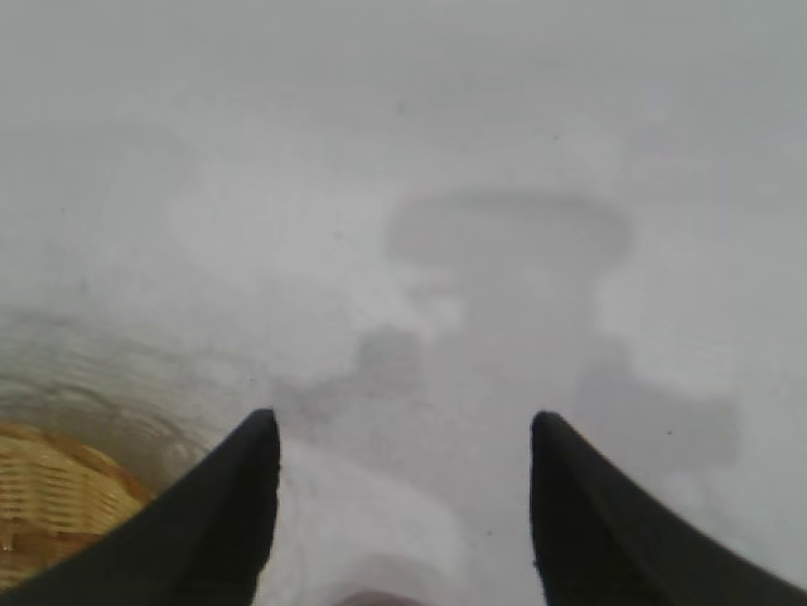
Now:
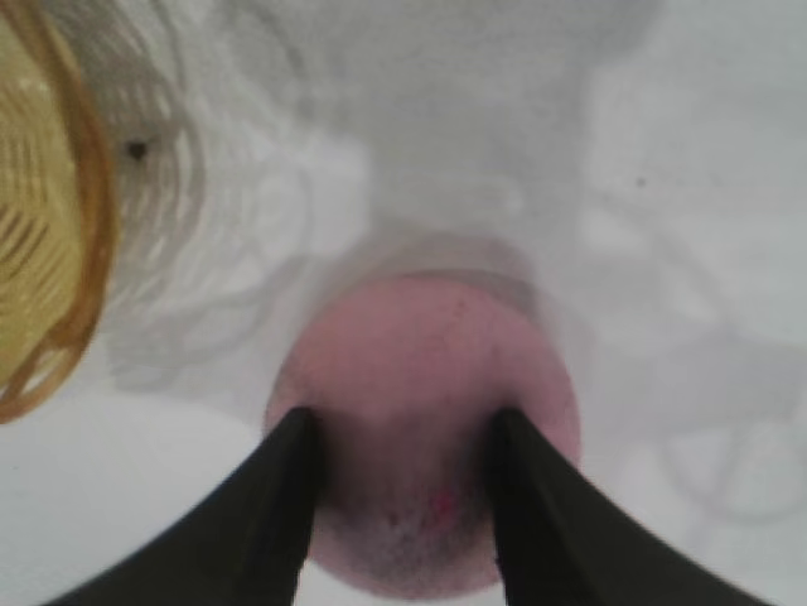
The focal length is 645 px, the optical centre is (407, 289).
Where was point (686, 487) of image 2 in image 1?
out of view
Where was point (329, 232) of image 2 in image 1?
[320, 588]
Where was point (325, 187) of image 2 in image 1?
[316, 560]
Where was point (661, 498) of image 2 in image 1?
out of view
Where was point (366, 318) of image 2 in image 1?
out of view
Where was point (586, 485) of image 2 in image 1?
on the gripper
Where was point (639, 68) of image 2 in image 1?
[478, 481]
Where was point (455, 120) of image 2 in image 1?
[384, 516]
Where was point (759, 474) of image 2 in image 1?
out of view
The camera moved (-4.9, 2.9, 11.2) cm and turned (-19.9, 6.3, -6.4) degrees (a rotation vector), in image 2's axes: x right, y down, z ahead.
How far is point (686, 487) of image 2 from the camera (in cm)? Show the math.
In image 1: out of view, so can't triangulate
Depth ≈ 15.3 cm
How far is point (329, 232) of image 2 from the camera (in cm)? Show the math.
In image 1: (320, 588)
Lens distortion: small
Corrected for the turn = (320, 588) rotated by (19.9, -6.3, 6.4) degrees = (238, 335)
Shift in y = 335 - 232 = 103 px
Pixels from centre = 335 - 289 = 46 px
Depth = (focal length · move down - pixels from centre · move ahead) / shift = (645 · 2.9 - 46 · 11.2) / 103 = (1870.5 - 515.2) / 103 = 1355.3 / 103 = 13.2 cm
